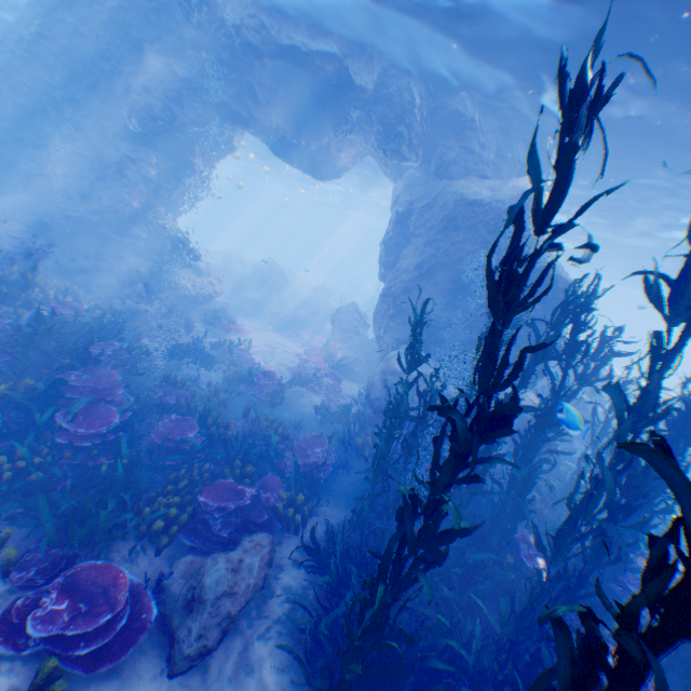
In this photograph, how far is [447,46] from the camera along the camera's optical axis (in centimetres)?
1054

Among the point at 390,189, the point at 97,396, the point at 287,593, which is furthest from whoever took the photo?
the point at 390,189

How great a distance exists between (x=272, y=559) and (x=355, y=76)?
14.2 metres

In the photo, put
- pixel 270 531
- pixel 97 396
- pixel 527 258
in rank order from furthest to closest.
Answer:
1. pixel 97 396
2. pixel 270 531
3. pixel 527 258

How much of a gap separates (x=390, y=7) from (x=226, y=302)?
1558 centimetres

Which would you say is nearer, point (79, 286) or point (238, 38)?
point (238, 38)

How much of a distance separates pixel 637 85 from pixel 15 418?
17556 millimetres

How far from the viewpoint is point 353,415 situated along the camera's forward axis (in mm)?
13164

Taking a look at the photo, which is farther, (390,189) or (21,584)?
(390,189)

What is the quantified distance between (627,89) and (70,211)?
20.2 meters

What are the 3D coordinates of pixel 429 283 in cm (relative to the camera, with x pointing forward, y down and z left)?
(1382, -248, -335)

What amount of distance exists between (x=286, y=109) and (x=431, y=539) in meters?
16.8

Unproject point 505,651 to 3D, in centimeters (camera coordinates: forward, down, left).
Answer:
(578, 512, -268)

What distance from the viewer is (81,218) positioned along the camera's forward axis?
14578 mm

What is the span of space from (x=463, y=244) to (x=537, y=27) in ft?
19.4

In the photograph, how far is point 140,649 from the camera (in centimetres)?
513

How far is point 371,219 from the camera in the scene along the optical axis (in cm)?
5481

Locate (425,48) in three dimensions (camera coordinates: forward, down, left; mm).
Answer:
(10891, -9376, -2535)

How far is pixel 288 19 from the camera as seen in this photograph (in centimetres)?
1163

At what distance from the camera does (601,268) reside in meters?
36.4

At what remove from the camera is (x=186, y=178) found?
16.7 metres

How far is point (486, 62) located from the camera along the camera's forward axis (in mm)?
10664

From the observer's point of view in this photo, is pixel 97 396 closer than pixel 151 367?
Yes
